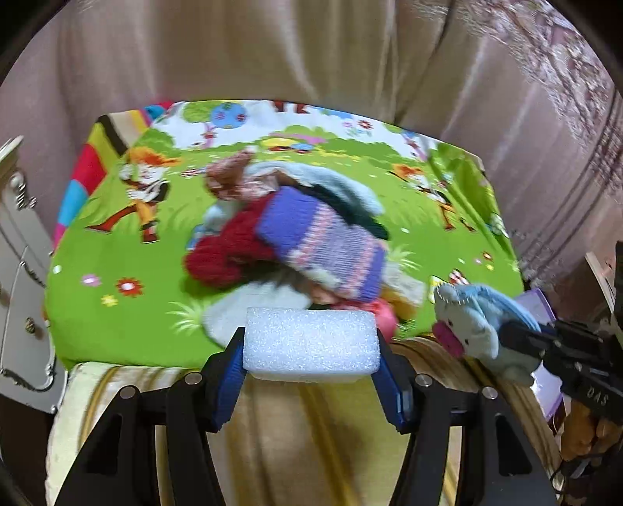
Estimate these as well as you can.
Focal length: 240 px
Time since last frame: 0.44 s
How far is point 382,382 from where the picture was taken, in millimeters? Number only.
86
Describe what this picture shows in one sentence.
A black and blue gripper holds a white foam block in front of a pile of colourful socks or knitted items on a bright green cartoon-print cloth, while another black gripper on the right holds a pale blue fuzzy item.
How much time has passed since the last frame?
0.44 s
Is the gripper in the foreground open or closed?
It is partly open, with its jaws on either side of a white foam block.
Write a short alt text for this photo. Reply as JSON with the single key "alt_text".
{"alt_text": "Robot grippers working near a heap of soft, colourful knitted items on a green cartoon-print cloth"}
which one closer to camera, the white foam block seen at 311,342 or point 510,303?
white foam block seen at 311,342
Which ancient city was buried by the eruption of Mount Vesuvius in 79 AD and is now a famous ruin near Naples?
Pompeii
